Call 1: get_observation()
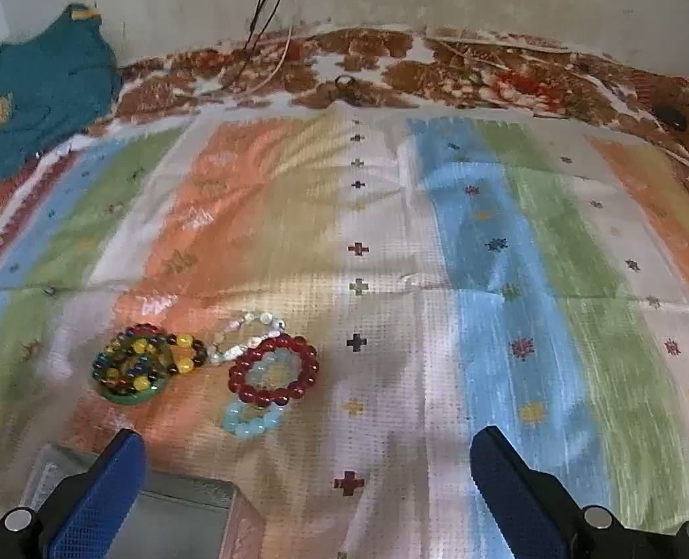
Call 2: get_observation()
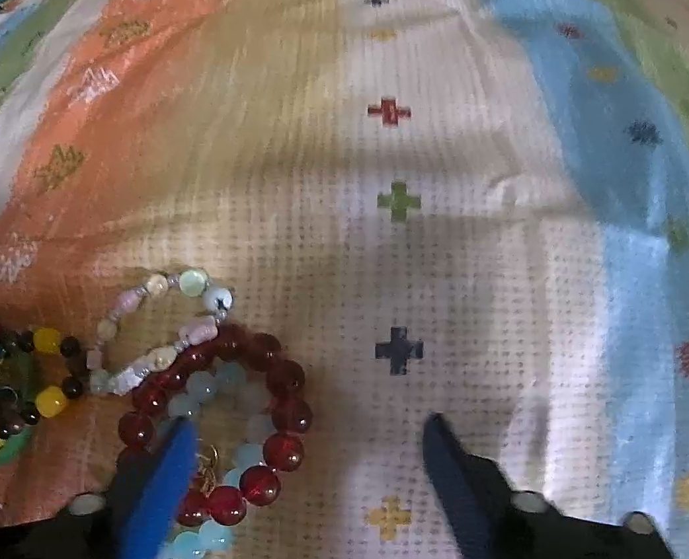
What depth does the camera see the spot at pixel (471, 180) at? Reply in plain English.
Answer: The image puts the spot at pixel (471, 180) at a depth of 0.160m.
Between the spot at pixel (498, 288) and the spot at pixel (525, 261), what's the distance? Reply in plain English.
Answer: Between the spot at pixel (498, 288) and the spot at pixel (525, 261), the distance is 0.016m.
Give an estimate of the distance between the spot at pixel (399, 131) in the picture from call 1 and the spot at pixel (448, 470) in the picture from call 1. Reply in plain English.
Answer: Going straight from the spot at pixel (399, 131) in the picture from call 1 to the spot at pixel (448, 470) in the picture from call 1 covers 0.494m.
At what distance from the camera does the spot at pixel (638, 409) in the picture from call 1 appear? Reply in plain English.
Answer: The distance from the camera to the spot at pixel (638, 409) in the picture from call 1 is 0.269m.
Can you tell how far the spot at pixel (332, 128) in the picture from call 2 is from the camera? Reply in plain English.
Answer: Seen from the camera, the spot at pixel (332, 128) in the picture from call 2 lies at a depth of 0.176m.
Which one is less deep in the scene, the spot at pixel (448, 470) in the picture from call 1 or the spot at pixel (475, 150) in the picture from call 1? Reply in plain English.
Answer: Checking the spot at pixel (448, 470) in the picture from call 1 against the spot at pixel (475, 150) in the picture from call 1, the one with less depth is the spot at pixel (448, 470) in the picture from call 1.
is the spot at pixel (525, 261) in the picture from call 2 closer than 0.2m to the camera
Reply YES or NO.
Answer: YES
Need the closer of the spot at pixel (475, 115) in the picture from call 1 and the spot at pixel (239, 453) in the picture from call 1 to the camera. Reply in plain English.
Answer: Of the spot at pixel (475, 115) in the picture from call 1 and the spot at pixel (239, 453) in the picture from call 1, the lower depth value goes to the spot at pixel (239, 453) in the picture from call 1.
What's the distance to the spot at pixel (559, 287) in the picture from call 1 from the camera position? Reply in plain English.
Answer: The spot at pixel (559, 287) in the picture from call 1 has a depth from the camera of 0.366m.
